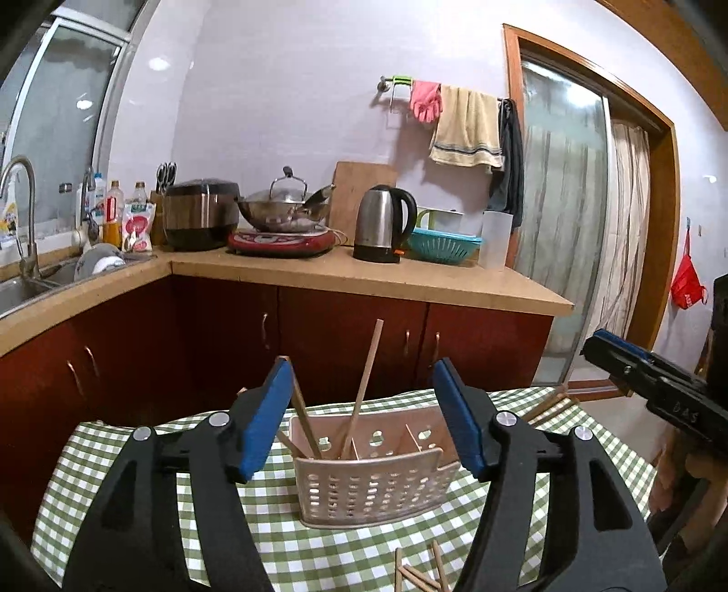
(1) If I'm looking through this camera, how far away is the spot at (480, 380)?
Solution: The distance from the camera to the spot at (480, 380) comes out to 703 mm.
(2) please estimate depth for the spot at (353, 385)
Solution: The camera is separated from the spot at (353, 385) by 733 mm.
(3) camera to the spot at (398, 122) distance pls
Solution: The range from the camera to the spot at (398, 122) is 1032 mm.
(4) what is distance between the spot at (298, 289) and the spot at (353, 385)
Solution: Going straight from the spot at (298, 289) to the spot at (353, 385) covers 297 mm.
(5) i need the depth for the spot at (298, 289)
Solution: The spot at (298, 289) has a depth from the camera of 667 mm.
